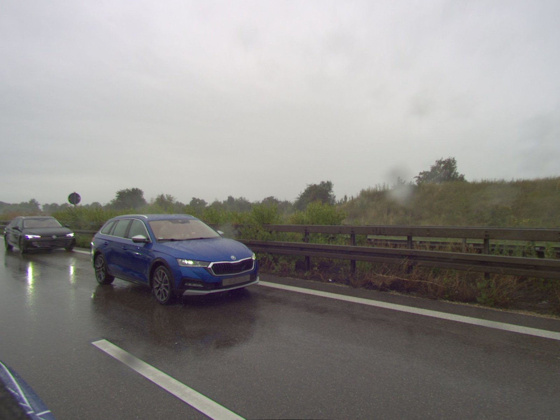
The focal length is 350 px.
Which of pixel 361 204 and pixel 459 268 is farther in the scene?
pixel 361 204

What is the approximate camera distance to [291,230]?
8.84 metres

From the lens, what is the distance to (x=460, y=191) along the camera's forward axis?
34356 mm

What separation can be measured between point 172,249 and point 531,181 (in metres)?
35.6

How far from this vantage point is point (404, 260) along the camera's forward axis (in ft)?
21.7

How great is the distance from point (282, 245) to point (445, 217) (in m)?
25.9

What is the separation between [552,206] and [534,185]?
15.7 feet

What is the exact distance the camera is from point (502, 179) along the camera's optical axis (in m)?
33.6

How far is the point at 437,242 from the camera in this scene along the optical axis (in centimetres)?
892

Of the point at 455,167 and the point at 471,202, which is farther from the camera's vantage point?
the point at 455,167

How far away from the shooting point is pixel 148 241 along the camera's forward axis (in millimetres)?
6404

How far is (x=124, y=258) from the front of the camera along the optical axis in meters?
6.59

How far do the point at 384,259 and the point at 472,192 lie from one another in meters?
31.3

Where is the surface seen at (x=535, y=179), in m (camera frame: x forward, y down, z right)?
(31.53, -2.78, 23.69)

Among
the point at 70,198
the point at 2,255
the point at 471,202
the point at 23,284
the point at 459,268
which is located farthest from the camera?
the point at 471,202

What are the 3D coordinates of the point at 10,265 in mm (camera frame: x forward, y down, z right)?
(10940, 1642, -8201)

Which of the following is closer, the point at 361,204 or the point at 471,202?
the point at 471,202

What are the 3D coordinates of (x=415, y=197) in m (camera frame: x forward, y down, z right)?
(36.70, -1.31, 14.42)

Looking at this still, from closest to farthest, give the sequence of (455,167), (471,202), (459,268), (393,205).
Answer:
1. (459,268)
2. (471,202)
3. (393,205)
4. (455,167)

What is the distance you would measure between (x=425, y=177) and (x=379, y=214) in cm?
4546

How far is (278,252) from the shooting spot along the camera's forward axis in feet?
29.1

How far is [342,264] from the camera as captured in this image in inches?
354

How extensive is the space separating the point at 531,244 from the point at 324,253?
4301 millimetres
